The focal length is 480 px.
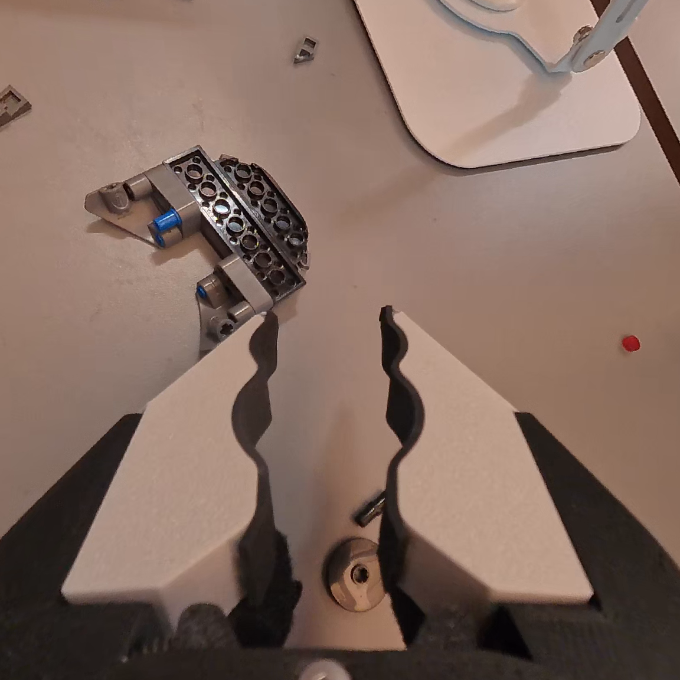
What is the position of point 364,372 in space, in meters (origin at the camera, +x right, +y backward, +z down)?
(0.009, -0.189, 0.013)

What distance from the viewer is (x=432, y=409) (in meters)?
0.094

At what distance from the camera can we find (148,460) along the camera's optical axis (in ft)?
0.264

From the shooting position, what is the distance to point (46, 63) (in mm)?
178

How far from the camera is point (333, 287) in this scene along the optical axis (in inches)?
7.66

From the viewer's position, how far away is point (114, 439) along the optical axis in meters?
0.085

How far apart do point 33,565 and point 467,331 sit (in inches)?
7.15

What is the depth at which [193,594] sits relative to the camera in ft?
0.206

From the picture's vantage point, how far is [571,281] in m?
0.243

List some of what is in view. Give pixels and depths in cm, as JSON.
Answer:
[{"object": "small red stud", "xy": [630, 343], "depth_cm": 24.2}, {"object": "partly built model", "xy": [229, 230], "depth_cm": 17.2}]

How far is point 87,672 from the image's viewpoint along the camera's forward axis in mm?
52

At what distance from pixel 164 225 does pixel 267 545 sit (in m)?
0.124

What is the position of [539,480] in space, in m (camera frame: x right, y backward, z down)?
(0.033, -0.079, 0.024)
